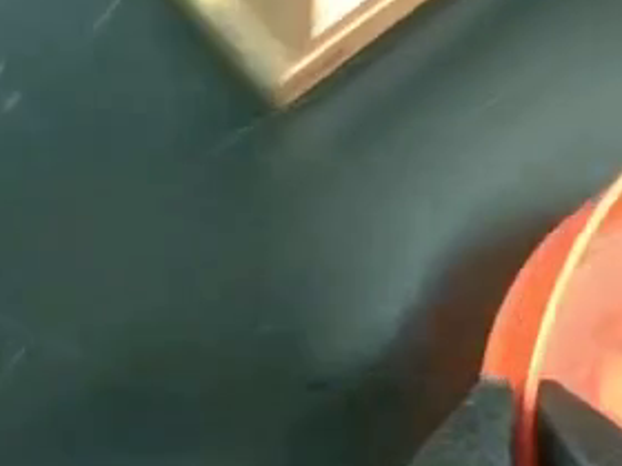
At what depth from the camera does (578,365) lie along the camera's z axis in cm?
14.4

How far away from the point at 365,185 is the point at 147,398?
0.216ft

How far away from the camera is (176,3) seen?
0.166 m

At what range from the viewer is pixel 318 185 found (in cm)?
16.5

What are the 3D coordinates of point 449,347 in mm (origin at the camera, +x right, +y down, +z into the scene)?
(32, 26, 160)

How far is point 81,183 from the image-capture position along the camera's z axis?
167 mm

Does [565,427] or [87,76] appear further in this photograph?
[87,76]

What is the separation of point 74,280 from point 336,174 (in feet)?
0.197

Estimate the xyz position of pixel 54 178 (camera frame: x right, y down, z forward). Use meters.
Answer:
(-0.053, -0.011, 0.167)

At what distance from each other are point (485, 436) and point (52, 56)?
0.129m

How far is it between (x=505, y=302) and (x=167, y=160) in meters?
0.080

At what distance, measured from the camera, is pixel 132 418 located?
161 millimetres

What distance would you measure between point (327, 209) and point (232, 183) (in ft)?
0.070

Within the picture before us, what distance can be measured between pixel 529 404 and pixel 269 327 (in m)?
0.081

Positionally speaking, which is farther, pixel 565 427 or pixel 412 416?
pixel 412 416

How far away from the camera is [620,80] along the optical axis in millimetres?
166

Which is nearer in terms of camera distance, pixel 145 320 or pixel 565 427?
pixel 565 427

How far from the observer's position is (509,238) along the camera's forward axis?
16.2 cm

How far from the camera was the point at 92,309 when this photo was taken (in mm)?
164

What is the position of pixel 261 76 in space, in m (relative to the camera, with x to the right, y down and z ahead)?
(-0.010, -0.033, 0.159)

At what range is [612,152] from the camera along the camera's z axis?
0.540 ft
